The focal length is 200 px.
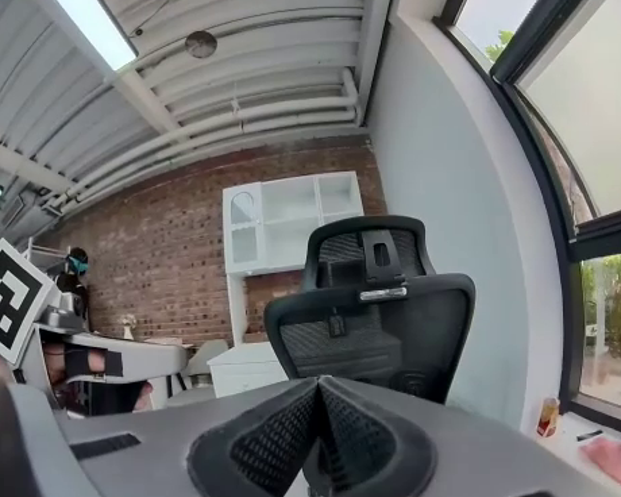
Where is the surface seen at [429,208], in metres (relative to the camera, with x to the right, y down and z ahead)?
(0.682, -0.244, 1.078)

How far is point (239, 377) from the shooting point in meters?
0.91

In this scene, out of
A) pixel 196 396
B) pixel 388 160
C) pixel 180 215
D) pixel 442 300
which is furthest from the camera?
pixel 180 215

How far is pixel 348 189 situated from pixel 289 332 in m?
1.44

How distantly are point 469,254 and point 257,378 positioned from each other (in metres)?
1.19

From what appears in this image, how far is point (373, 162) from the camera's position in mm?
1910

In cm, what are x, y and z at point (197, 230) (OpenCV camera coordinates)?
(-108.2, -19.4, 185.5)

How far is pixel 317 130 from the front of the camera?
1.89 meters

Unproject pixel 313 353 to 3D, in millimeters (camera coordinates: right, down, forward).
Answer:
(7, 246, 442)

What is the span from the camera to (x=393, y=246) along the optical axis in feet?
1.28

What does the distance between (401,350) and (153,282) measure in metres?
2.25

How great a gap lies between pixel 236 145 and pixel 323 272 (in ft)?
6.50

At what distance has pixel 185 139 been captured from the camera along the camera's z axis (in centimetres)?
175.5

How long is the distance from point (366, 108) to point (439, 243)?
1.68m

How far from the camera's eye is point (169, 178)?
2.02 meters

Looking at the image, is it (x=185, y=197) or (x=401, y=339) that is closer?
(x=401, y=339)

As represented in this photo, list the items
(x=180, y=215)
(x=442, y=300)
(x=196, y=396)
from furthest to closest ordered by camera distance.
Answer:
(x=180, y=215) > (x=196, y=396) > (x=442, y=300)

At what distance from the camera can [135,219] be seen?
194.4 cm

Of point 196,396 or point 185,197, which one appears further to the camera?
point 185,197

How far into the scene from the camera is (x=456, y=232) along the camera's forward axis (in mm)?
851

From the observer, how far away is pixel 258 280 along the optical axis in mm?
1704

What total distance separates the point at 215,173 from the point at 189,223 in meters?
0.57

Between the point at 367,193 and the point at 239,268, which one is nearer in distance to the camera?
the point at 239,268
